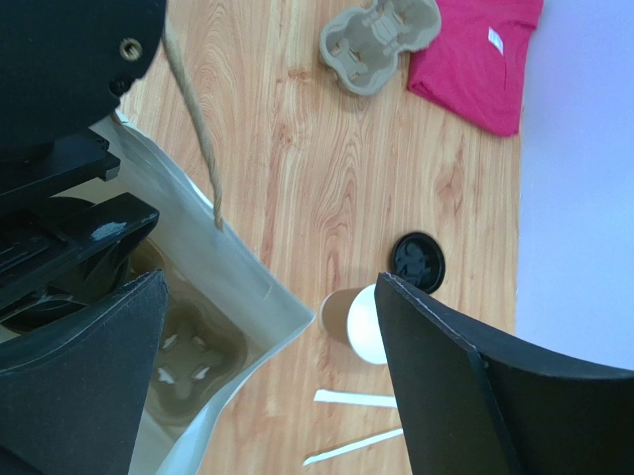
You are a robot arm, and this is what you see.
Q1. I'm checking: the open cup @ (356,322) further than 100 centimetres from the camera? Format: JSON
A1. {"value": false}

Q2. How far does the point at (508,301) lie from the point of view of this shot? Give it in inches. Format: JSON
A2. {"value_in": 28}

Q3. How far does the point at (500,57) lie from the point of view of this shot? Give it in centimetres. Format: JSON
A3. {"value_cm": 72}

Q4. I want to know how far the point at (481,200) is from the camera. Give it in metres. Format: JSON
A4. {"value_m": 0.70}

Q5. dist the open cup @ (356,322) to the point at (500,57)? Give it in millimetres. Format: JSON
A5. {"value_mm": 522}

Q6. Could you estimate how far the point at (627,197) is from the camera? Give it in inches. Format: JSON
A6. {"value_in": 24}

